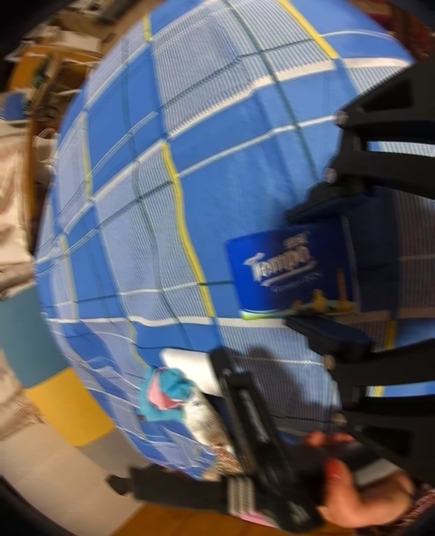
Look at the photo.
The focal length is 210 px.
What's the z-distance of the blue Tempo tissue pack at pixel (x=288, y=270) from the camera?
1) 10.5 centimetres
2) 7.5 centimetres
1)

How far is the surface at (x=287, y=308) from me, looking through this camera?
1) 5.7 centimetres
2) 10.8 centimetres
2)

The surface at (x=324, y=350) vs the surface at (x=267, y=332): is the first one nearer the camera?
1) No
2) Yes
2)

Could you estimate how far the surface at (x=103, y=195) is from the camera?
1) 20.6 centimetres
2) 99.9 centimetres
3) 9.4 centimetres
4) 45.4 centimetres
1)

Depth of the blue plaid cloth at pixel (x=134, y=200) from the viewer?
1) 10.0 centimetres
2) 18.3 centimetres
2)

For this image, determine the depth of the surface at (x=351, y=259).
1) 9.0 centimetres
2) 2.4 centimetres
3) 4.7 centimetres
1)

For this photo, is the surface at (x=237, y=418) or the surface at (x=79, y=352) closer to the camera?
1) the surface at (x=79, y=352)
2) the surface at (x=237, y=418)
2)

